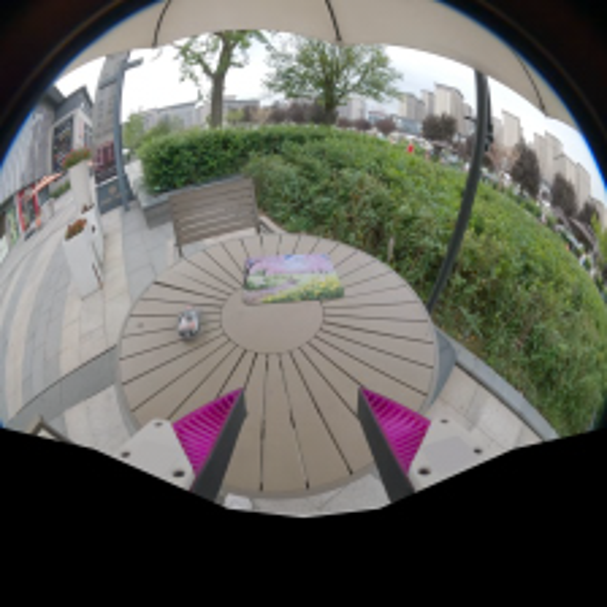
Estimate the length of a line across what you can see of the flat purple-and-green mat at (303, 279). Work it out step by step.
Actual span ≈ 26.2 cm
Opposite edges: (245, 279), (337, 279)
Apparent span = 337 - 245 = 92 px
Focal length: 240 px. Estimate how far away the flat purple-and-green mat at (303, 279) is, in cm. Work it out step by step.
Depth = focal length × actual span / apparent span = 240 × 26.2 / 92 = 68.3 cm
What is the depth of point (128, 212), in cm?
327.2
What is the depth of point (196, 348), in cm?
47.8
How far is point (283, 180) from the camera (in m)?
2.435
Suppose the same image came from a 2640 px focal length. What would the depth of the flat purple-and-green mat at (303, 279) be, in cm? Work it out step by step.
Depth = focal length × actual span / apparent span = 2640 × 26.2 / 92 = 751.8 cm
